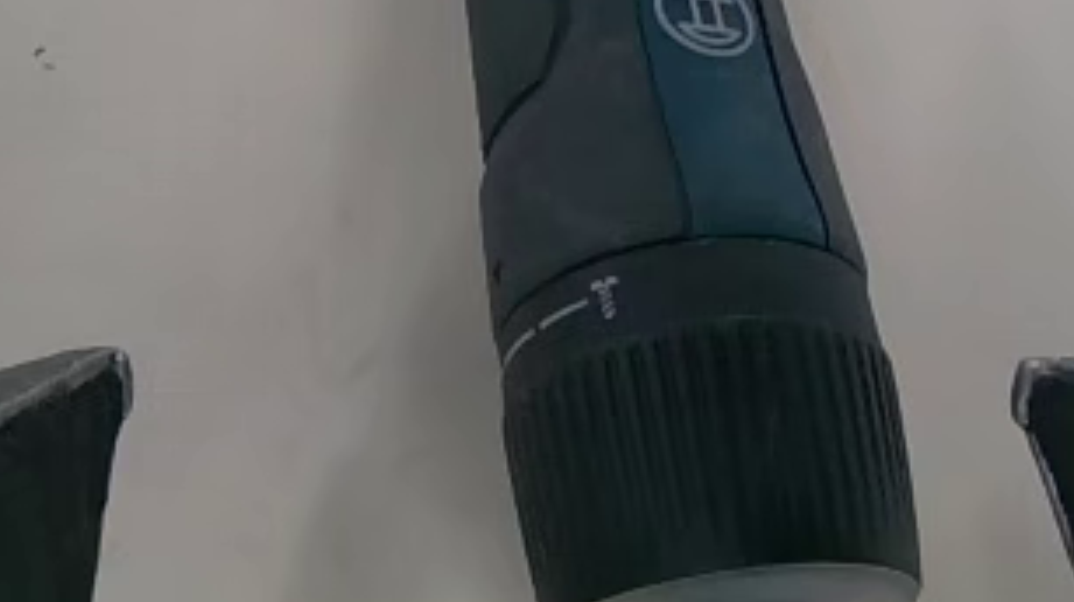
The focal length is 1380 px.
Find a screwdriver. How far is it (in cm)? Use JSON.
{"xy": [697, 390], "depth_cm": 11.5}
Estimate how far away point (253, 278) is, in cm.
14.8
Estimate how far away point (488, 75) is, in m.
0.146
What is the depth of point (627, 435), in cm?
11.6
